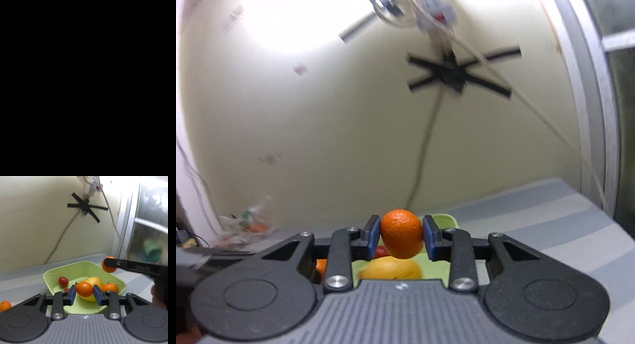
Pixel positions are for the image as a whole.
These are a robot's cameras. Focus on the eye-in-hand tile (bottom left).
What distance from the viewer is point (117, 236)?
574mm

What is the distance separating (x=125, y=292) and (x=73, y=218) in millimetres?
355

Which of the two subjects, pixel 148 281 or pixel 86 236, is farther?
pixel 86 236

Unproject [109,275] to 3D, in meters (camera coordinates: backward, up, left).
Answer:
(-0.273, -0.043, -0.076)

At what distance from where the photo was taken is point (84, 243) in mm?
483

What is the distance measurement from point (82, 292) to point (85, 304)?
111mm

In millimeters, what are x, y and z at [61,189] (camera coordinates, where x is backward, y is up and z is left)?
(-300, 280, 89)

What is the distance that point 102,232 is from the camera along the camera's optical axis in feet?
1.70

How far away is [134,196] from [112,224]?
24.7 centimetres

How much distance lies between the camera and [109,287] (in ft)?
0.63

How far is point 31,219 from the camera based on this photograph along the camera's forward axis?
0.30 metres

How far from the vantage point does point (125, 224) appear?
0.53 metres

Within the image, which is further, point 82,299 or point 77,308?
point 82,299

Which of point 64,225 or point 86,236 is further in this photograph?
point 86,236

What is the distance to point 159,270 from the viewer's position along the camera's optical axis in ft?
0.34

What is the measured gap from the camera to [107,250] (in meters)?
0.61

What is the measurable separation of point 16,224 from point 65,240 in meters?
0.23
